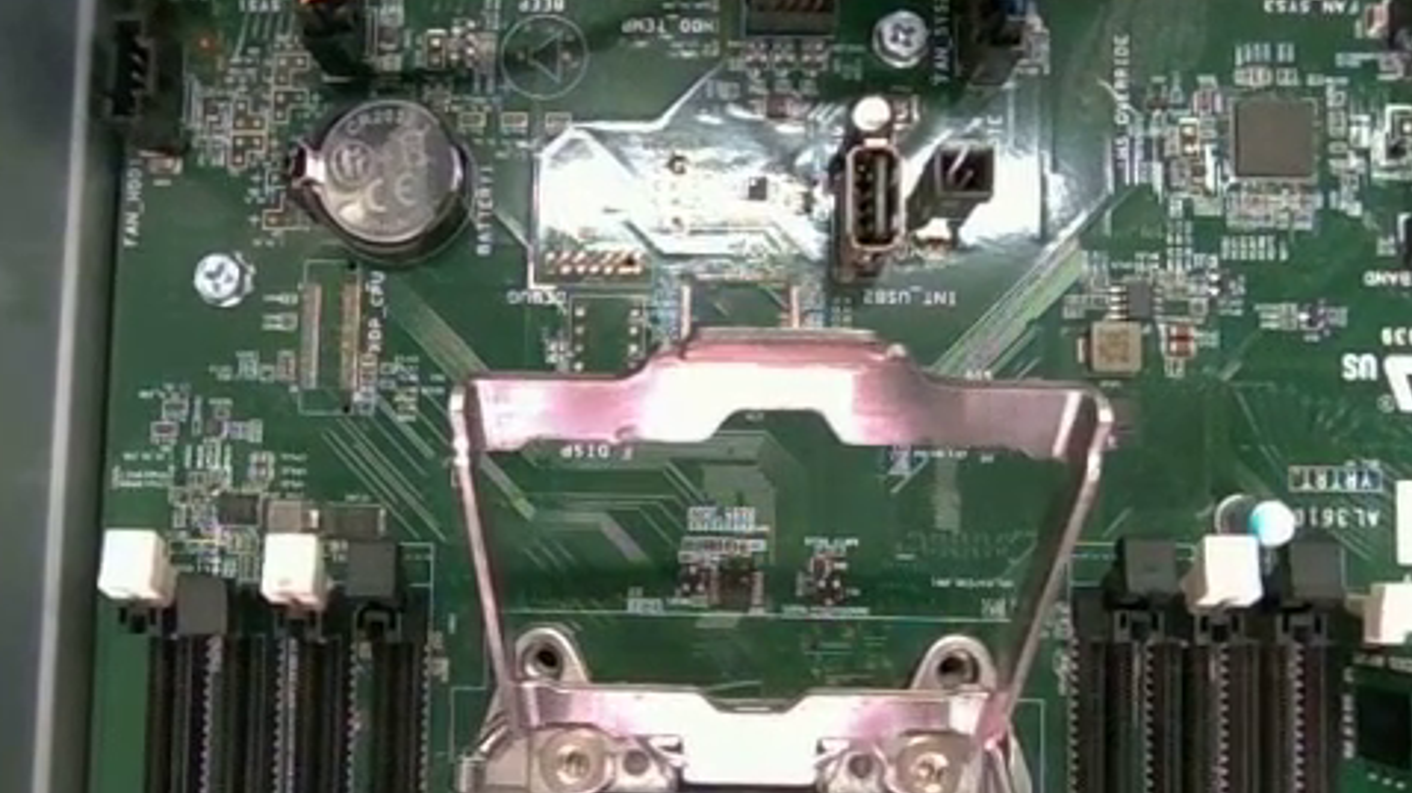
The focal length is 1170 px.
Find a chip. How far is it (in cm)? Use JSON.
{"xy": [1274, 131], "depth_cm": 16.1}
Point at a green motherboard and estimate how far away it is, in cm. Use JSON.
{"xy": [1215, 166], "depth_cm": 16.1}
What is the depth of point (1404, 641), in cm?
13.7
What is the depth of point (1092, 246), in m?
0.161
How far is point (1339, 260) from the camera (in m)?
0.160
